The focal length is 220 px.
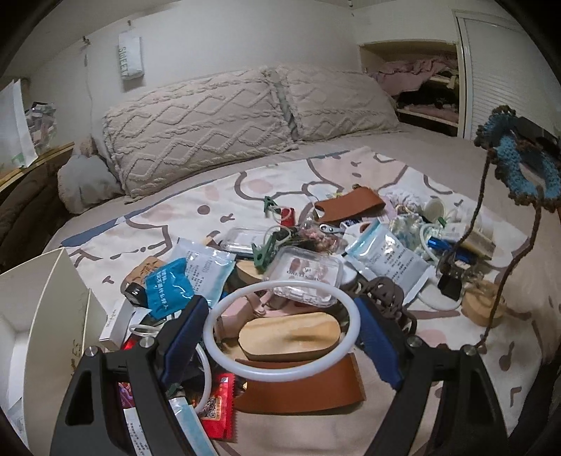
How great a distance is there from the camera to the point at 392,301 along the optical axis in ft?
0.55

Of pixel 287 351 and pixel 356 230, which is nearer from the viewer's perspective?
pixel 287 351

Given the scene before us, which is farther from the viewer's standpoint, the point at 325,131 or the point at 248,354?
the point at 325,131

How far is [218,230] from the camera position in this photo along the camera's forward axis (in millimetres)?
360

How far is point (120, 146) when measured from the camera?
527 mm

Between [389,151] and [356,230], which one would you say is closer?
[356,230]

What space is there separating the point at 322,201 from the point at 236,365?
287 mm

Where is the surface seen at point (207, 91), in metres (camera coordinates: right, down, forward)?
(-0.253, -0.536, 0.607)

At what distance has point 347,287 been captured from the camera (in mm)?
224

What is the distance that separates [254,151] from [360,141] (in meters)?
0.45

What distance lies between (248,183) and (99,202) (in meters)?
0.66

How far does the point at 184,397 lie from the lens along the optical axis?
0.13 meters

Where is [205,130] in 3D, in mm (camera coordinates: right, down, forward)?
(-245, -374, 639)

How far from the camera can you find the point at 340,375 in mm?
144

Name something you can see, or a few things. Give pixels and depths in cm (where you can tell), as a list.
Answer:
- thin white plastic ring (282, 332)
- cartoon-print bedsheet (196, 210): 40.6 cm

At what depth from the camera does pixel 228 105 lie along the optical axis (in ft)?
2.12

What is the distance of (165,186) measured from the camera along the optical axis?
0.65 meters

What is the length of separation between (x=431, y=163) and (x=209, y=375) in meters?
0.75
